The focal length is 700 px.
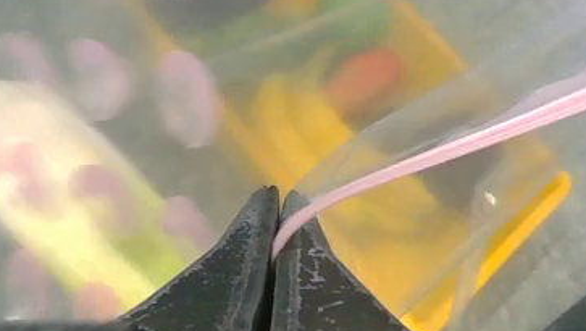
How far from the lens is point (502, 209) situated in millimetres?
615

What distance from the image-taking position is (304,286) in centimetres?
9.4

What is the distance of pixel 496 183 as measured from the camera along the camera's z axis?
0.63m

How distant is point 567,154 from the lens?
2.414 ft

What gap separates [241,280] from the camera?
0.10 meters

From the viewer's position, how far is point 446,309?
54.0 cm

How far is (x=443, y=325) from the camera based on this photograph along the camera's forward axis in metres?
0.53

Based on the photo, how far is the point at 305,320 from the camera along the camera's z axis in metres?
0.08

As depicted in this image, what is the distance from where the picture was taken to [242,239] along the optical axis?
113 mm

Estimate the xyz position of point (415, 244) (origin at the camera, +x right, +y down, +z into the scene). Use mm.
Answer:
(102, 65, 582)

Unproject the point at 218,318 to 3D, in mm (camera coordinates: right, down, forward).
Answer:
(-9, 18, 84)

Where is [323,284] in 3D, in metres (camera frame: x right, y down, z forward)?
(0.004, 0.016, 0.095)
